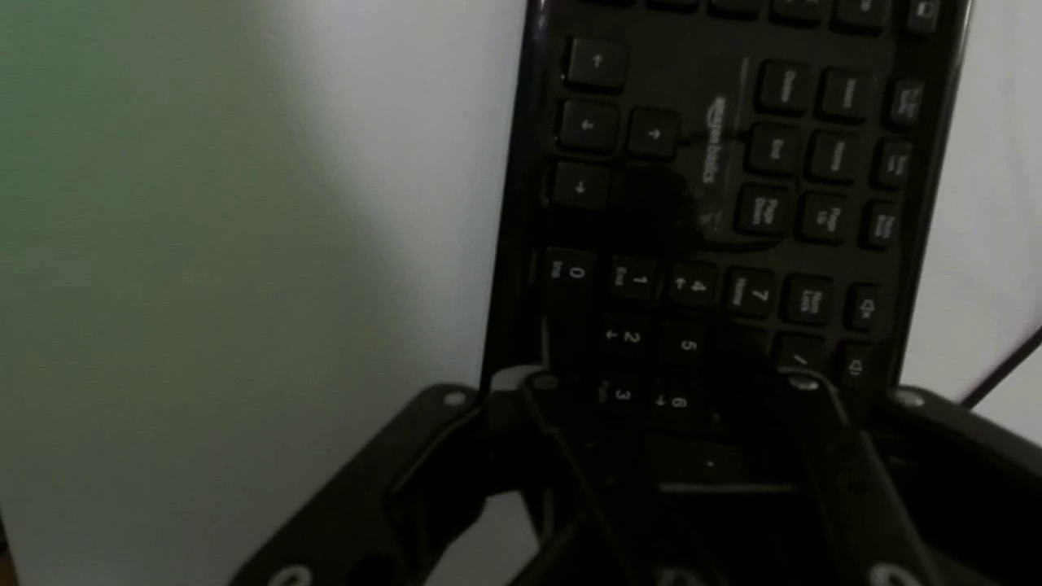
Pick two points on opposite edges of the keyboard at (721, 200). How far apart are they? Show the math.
Physical span ≈ 13.5 cm
Edge pixels: (507, 174), (928, 226)
Span in pixels = √((928 - 507)² + (226 - 174)²) = 424 px
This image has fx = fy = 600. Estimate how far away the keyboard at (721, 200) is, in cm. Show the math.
Depth = focal length · physical span / span in pixels = 600 · 13.5 / 424 = 19.1 cm
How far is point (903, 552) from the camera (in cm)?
7.2
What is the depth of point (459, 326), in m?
0.208
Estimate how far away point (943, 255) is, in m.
0.214
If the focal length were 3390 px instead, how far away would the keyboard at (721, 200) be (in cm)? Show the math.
Depth = focal length · physical span / span in pixels = 3390 · 13.5 / 424 = 107.9 cm
